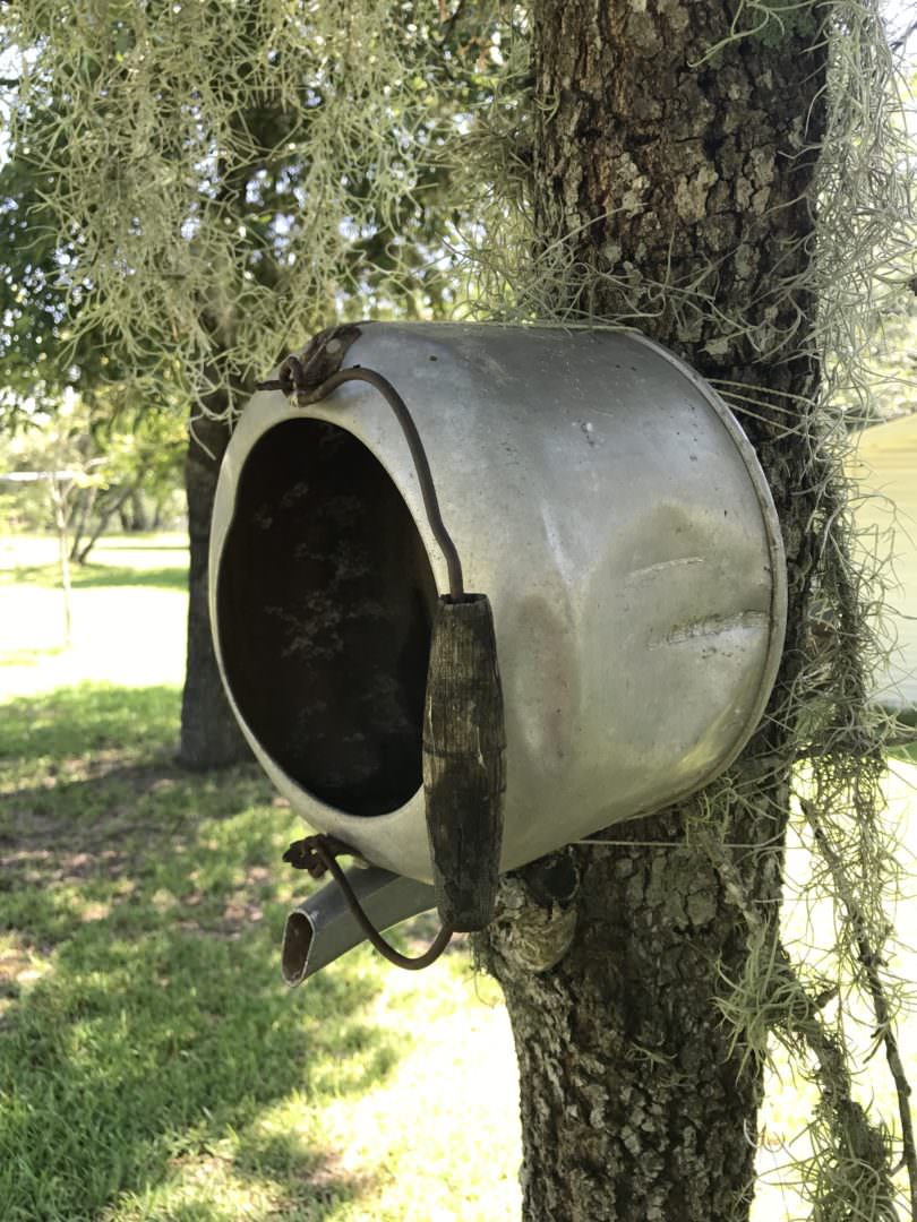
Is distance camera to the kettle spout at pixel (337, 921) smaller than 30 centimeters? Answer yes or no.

No.

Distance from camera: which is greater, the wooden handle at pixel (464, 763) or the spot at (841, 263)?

The spot at (841, 263).

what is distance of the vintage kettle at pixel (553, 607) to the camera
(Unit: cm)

58.5 centimeters.

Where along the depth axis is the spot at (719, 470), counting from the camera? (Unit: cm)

64.5 centimeters.

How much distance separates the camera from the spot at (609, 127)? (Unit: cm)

70.2 centimeters.

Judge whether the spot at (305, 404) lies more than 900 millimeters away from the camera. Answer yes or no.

No.

